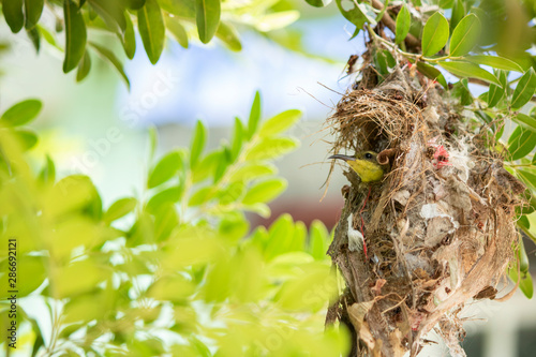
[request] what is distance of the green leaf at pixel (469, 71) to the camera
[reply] 51.2 cm
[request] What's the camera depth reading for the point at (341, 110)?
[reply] 56.0 cm
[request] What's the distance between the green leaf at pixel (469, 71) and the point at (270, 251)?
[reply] 23.7 cm
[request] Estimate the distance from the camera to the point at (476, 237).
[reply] 52.4 cm
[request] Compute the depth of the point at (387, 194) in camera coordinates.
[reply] 53.0 cm
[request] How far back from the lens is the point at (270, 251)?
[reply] 65.3 cm
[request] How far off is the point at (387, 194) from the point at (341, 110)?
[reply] 7.4 cm
